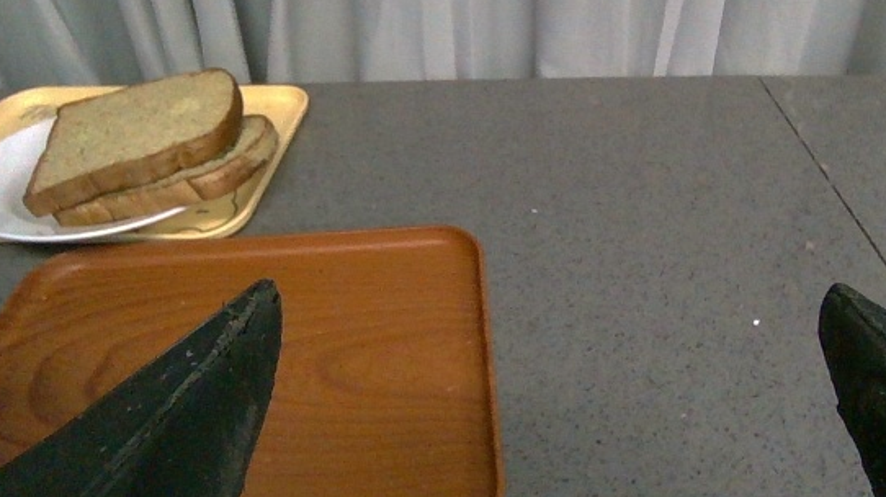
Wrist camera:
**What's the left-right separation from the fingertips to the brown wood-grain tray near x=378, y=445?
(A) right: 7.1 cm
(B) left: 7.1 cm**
(B)

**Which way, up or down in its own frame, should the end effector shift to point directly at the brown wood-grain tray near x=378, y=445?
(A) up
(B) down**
(B)

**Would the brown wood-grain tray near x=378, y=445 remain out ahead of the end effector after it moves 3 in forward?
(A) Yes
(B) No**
(A)

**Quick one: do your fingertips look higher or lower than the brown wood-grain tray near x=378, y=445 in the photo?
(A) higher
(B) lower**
(A)

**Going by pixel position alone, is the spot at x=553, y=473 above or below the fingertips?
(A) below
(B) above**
(A)

